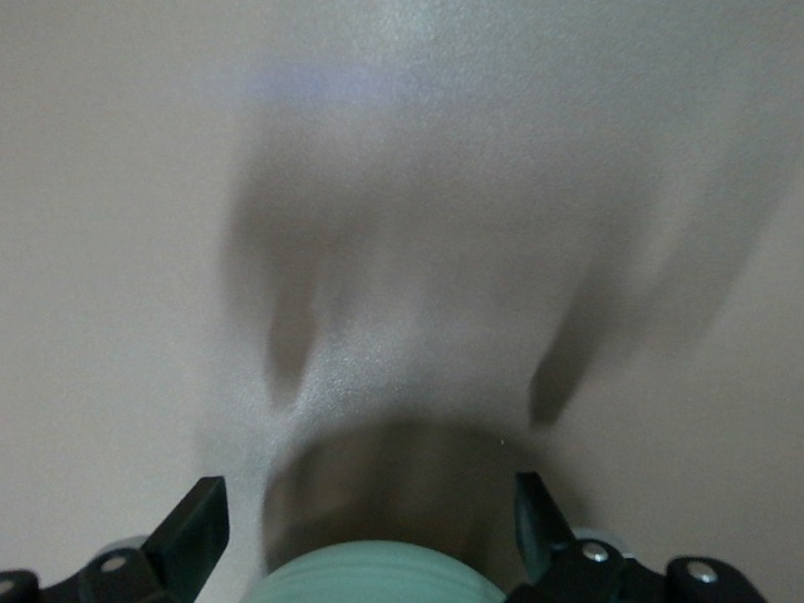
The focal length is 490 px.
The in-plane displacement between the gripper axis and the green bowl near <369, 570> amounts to 0cm left and 3cm down.
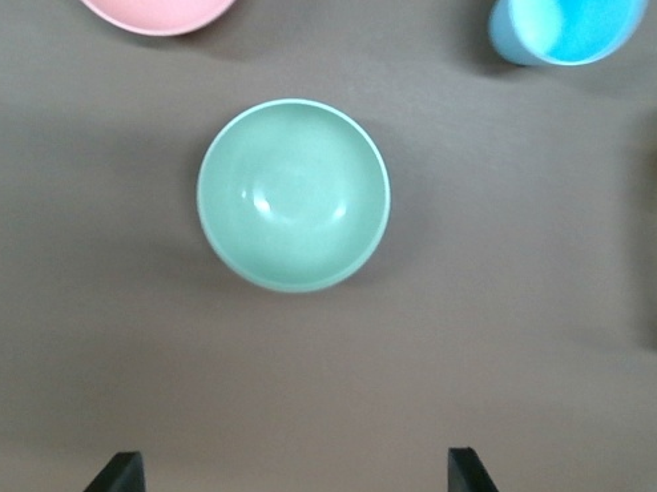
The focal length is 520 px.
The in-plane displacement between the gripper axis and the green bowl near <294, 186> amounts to 2cm left and 9cm up.
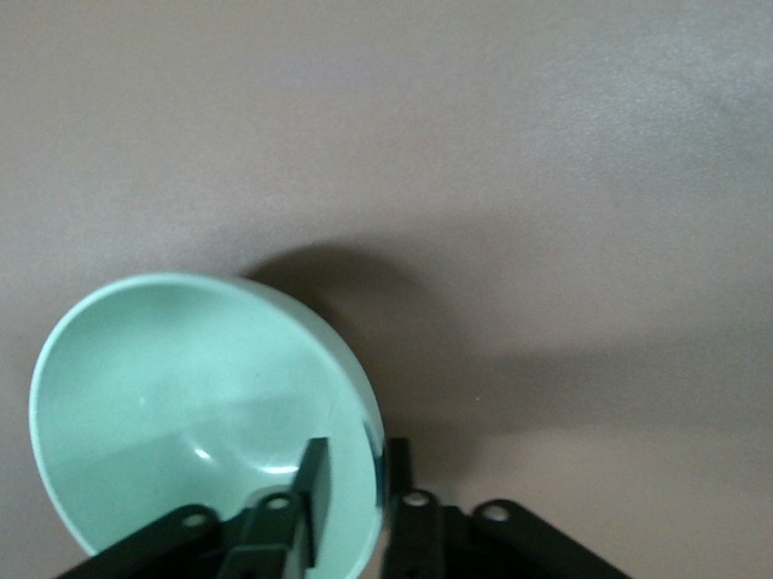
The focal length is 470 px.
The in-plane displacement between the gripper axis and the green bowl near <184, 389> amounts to 8cm left and 1cm up.
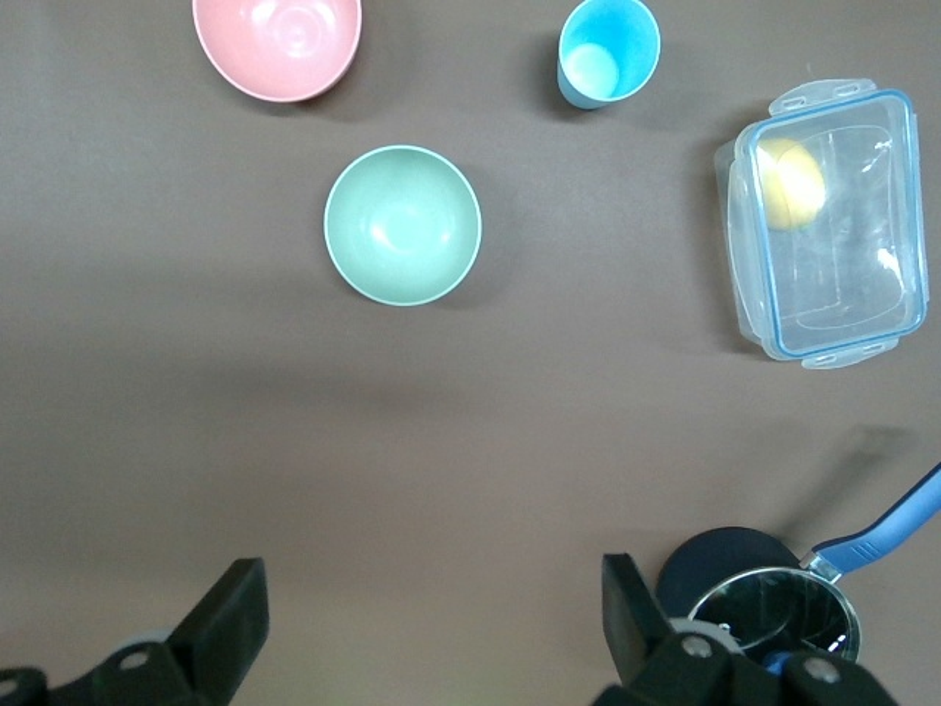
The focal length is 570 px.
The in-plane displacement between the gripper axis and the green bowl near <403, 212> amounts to 5cm left and 15cm up.
